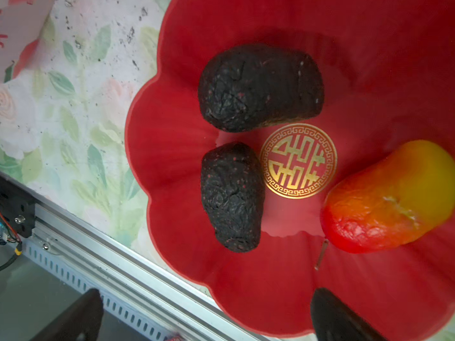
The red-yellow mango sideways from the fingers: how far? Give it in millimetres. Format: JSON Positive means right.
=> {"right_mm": 107}
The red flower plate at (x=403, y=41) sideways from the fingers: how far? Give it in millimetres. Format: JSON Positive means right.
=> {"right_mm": 110}
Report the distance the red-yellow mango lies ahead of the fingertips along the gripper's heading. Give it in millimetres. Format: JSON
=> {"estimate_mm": 46}
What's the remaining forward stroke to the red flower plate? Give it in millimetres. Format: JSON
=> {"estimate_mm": 79}
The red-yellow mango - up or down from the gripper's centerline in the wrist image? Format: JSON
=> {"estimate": "up"}
